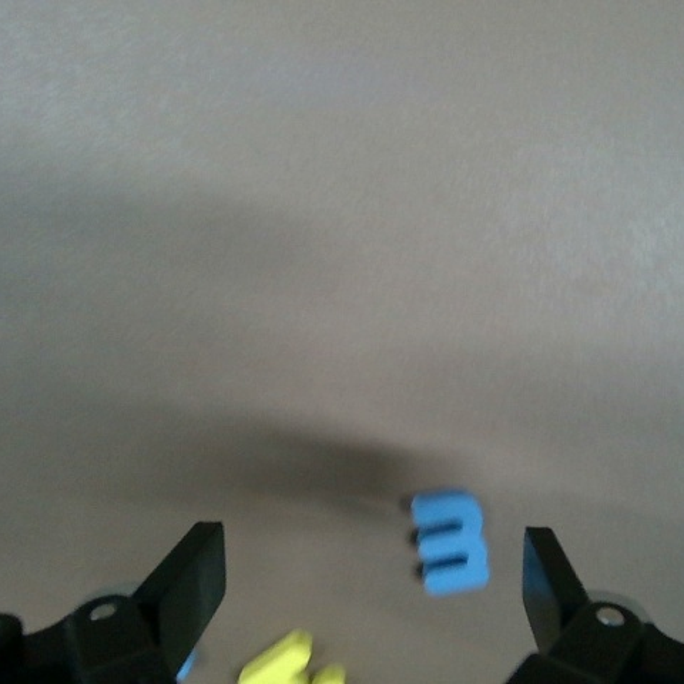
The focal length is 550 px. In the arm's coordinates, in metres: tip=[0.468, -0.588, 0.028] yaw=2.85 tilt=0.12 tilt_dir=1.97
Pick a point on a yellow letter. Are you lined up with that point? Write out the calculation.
Yellow letter: pixel (291, 663)
Where the gripper would land: (372, 501)
Gap right in the picture ≈ -0.032 m
Gap up in the picture ≈ -0.061 m
Picture right, in the arm's axes = (cos(yaw), sin(yaw)) = (cos(2.85), sin(2.85)) = (-0.958, 0.287)
Picture up, in the arm's axes = (-sin(yaw), cos(yaw)) = (-0.287, -0.958)
Move = gap right × picture right + gap up × picture up = -0.032 × (-0.958, 0.287) + (-0.061) × (-0.287, -0.958) = (0.048, 0.049) m
Target = tip + move = (0.468, -0.588) + (0.048, 0.049) = (0.516, -0.539) m
Length of the move = √(0.048² + 0.049²) = 0.069 m
Lined up (within 0.02 m)? 0.069 ≥ 0.02, so no
